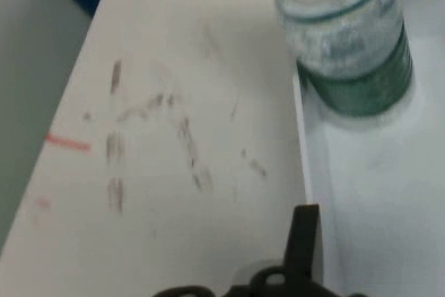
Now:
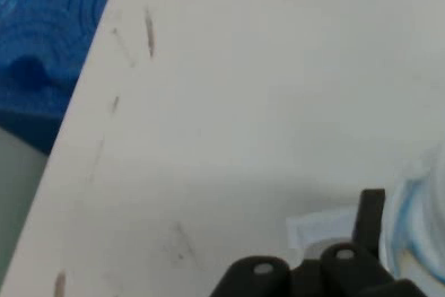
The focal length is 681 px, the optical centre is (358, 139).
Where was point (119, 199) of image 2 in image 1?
[162, 10]
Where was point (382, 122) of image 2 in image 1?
out of view
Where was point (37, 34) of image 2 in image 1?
out of view
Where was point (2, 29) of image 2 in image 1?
out of view
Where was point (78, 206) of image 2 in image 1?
[130, 14]
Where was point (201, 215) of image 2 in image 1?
[225, 21]
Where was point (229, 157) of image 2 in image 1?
out of view
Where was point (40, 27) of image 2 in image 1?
out of view
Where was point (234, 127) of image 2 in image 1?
out of view
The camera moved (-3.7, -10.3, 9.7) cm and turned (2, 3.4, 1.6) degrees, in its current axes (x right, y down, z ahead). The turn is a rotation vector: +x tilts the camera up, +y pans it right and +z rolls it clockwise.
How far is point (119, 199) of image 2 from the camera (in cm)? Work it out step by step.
Match in image 1: (162, 10)
Lens distortion: small
Corrected for the turn = (162, 10) rotated by (-2, -3.4, -1.6) degrees = (115, 38)
Parallax in y = 38 - 199 = -161 px
Pixels from centre = 38 - 139 = -101 px
Depth = (focal length · move down - pixels from centre · move ahead) / parallax = (681 · (-10.3) - (-101) · 9.7) / (-161) = (-7014.3 - (-979.7)) / (-161) = -6034.6 / (-161) = 37.5 cm
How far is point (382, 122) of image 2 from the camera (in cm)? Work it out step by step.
Match in image 1: out of view, so can't triangulate
Estimated depth ≈ 37.8 cm
